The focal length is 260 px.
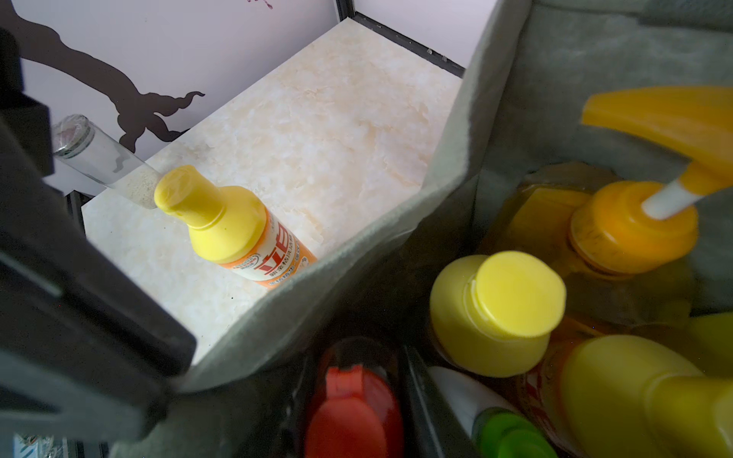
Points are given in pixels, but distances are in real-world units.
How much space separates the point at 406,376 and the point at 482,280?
0.143 ft

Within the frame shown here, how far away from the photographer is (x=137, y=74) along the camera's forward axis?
495 mm

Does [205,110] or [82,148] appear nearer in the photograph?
[82,148]

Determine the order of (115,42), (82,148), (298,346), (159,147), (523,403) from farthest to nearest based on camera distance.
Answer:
(159,147) → (115,42) → (82,148) → (523,403) → (298,346)

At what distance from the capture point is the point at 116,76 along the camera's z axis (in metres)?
0.48

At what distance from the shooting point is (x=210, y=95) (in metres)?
0.59

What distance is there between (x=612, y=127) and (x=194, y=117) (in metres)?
0.72

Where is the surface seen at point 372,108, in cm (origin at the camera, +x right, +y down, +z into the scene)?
(2.7, -19.2, 47.4)

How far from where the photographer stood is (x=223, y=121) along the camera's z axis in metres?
0.54

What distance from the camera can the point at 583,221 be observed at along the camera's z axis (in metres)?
0.12

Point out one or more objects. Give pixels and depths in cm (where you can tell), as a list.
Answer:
- green-capped white bottle (457, 389)
- red-capped red bottle (352, 416): 6.8 cm

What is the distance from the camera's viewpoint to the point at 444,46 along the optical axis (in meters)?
0.50

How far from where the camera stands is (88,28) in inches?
16.59

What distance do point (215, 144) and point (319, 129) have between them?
8.61 inches

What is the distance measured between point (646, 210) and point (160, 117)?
743mm

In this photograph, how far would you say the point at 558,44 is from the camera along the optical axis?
0.10 meters

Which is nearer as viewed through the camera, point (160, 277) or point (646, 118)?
point (646, 118)

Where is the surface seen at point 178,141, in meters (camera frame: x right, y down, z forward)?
(-0.379, -0.156, 0.543)
